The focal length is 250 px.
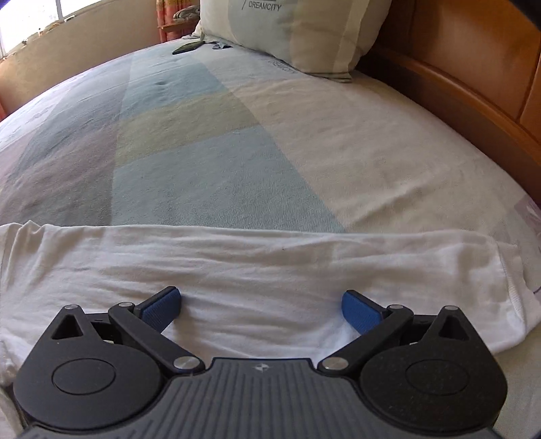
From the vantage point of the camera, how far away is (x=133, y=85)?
417 millimetres

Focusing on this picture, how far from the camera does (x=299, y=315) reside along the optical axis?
0.14 m

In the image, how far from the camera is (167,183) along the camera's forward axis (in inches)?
8.44

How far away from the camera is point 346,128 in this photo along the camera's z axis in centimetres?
26.7

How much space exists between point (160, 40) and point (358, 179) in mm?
2222

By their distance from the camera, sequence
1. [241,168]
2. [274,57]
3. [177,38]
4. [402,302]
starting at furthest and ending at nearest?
[177,38], [274,57], [241,168], [402,302]

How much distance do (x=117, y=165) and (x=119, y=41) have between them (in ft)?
6.97

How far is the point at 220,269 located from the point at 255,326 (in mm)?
44

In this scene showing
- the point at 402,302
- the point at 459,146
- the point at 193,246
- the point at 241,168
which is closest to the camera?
the point at 402,302

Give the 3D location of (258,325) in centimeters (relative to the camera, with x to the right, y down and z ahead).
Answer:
(-0.2, 5.3, 13.5)

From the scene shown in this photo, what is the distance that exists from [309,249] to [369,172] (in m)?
0.11

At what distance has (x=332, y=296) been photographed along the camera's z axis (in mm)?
144

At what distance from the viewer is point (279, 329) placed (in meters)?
0.13

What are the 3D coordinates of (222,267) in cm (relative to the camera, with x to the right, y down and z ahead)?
(-2.5, 2.3, 15.9)

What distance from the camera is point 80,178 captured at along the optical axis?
228 mm

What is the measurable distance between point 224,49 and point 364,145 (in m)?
0.58

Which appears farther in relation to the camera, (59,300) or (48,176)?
(48,176)

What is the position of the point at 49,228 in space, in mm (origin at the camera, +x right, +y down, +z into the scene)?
(-205, -4, 179)

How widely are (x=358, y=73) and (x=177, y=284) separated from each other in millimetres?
506

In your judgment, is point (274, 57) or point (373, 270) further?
point (274, 57)

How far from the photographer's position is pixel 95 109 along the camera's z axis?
0.35 metres

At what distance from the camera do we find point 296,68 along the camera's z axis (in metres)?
0.41

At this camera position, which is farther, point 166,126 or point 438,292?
point 166,126
